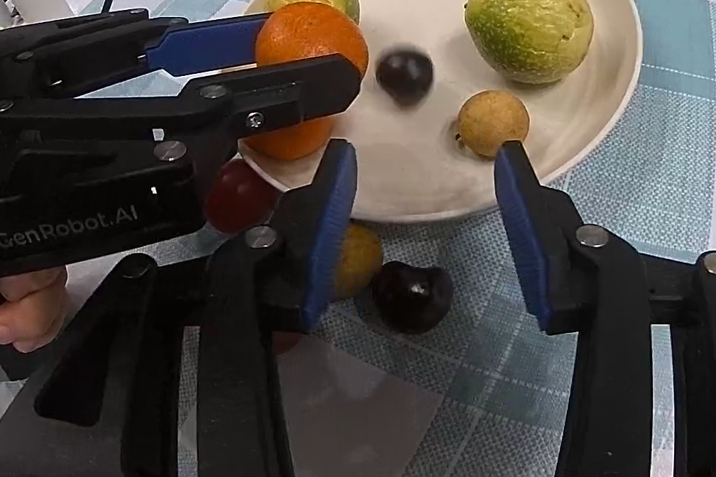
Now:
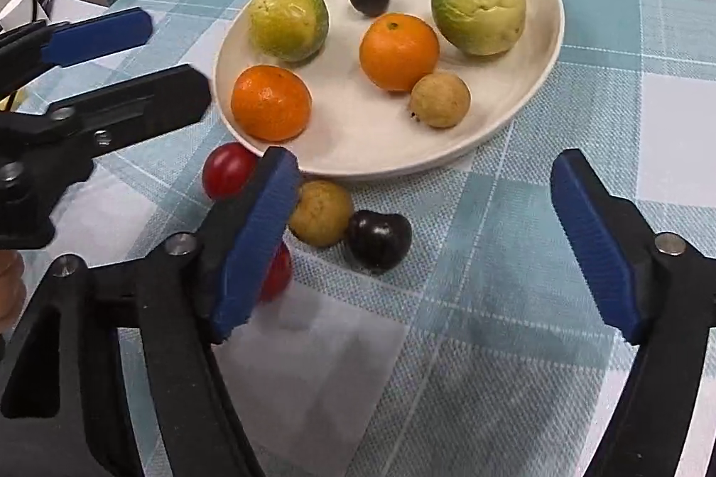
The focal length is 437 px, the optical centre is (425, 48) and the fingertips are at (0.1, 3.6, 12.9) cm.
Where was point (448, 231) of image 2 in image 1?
[495, 286]
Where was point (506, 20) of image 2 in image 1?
[573, 37]
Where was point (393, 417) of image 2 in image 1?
out of view
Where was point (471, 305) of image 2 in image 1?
[516, 375]
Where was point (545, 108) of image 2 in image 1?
[611, 138]
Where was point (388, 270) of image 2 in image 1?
[423, 333]
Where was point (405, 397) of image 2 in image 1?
[432, 473]
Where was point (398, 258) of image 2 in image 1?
[436, 319]
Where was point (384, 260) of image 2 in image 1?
[419, 321]
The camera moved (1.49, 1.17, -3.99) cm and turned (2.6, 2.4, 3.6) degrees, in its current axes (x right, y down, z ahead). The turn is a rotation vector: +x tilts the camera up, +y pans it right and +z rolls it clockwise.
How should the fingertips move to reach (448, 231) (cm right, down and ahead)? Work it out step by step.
Match in image 1: (495, 286)
Lens distortion: too large to triangulate
Depth: about 17.6 cm
Right of the camera: about 1.0 cm
Down from the camera: about 7.8 cm
Offset = (right, down, depth) - fingertips = (1.0, 7.8, 17.6) - (0.1, 3.6, 12.9) = (0.9, 4.2, 4.7) cm
Between the fingers? no
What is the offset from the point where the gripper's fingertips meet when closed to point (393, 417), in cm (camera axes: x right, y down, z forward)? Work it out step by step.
Match in image 1: out of view, so can't triangulate
Depth: about 11.8 cm
Right of the camera: about -1.2 cm
Down from the camera: about 13.6 cm
Offset = (right, down, depth) - fingertips = (-1.2, 13.6, 11.8) - (0.1, 3.6, 12.9) = (-1.3, 10.0, -1.1) cm
Between the fingers? no
